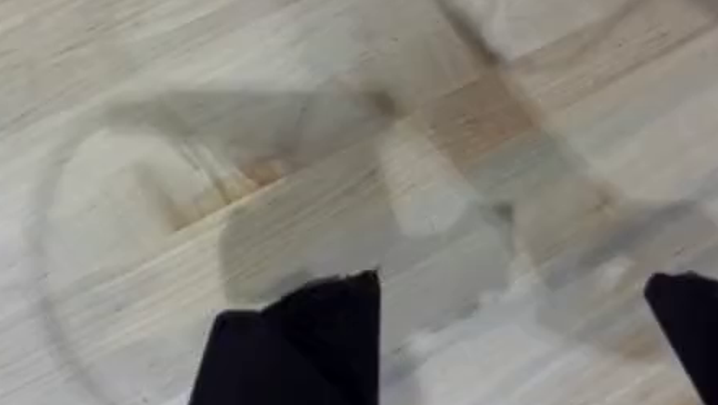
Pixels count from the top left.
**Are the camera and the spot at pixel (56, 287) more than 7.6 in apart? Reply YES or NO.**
YES

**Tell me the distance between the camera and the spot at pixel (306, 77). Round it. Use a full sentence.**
The distance from the camera to the spot at pixel (306, 77) comes out to 15 in.

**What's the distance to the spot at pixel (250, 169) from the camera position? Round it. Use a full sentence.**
From the look of it, the spot at pixel (250, 169) is 15 in from the camera.

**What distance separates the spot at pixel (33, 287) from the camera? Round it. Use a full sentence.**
From the lens, the spot at pixel (33, 287) is about 14 in away.

